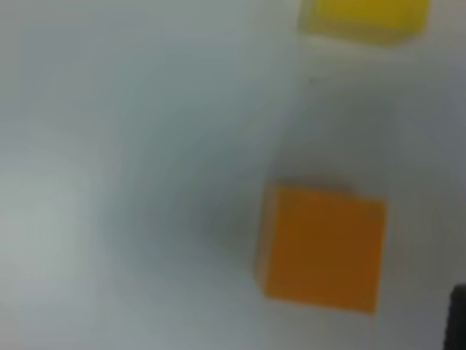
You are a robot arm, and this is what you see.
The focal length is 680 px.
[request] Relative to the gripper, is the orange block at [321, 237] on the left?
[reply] no
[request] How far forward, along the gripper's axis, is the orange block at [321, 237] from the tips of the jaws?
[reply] Measured along the approach axis, the fingertips are short of the orange block at [321, 237] by 11.8 cm.
